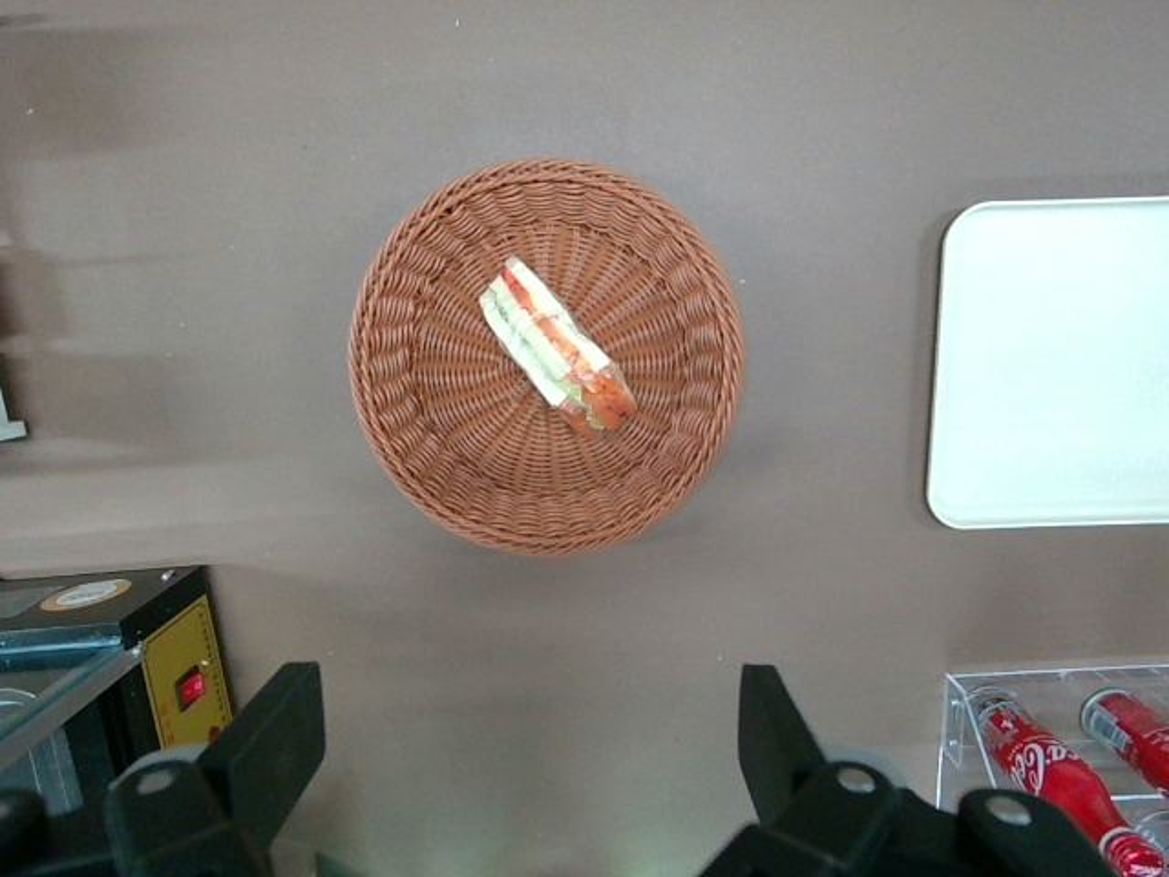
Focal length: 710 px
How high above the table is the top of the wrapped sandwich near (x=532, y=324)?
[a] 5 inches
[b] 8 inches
[a]

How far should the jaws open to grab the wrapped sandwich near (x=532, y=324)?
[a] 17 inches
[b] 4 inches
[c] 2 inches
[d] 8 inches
[c]

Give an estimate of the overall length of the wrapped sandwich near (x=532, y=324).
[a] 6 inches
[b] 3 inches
[a]

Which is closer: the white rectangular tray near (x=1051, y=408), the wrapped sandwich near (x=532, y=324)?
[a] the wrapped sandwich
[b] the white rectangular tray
[a]

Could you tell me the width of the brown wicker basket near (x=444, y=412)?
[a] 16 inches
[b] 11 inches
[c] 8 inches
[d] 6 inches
[b]

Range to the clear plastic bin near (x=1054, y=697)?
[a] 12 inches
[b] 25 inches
[b]

